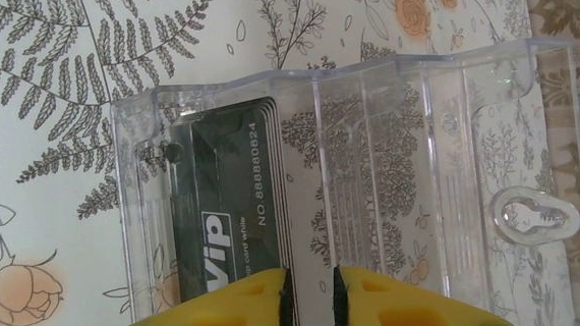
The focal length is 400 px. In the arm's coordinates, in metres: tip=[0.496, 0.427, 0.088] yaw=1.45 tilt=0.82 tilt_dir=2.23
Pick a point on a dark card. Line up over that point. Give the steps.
Dark card: at (220, 198)
Going straight down, the gripper lands at: (203, 249)
Error right in the image ≈ -0.008 m (measured in the arm's xy plane; from this camera angle, the point appears right of the landing spot)
Error up in the image ≈ 0.020 m
Image right, in the arm's axes = (cos(yaw), sin(yaw)) = (cos(1.45), sin(1.45)) = (0.121, 0.993)
Image up, in the arm's axes = (-sin(yaw), cos(yaw)) = (-0.993, 0.121)
Move = error right × image right + error up × image up = -0.008 × (0.121, 0.993) + 0.020 × (-0.993, 0.121) = (-0.021, -0.006) m
New position = tip + move = (0.496, 0.427) + (-0.021, -0.006) = (0.475, 0.421) m
Length of the move = √((-0.021)² + (-0.006)²) = 0.022 m
Lined up before moving (within 0.02 m)? 0.022 ≥ 0.02, so no
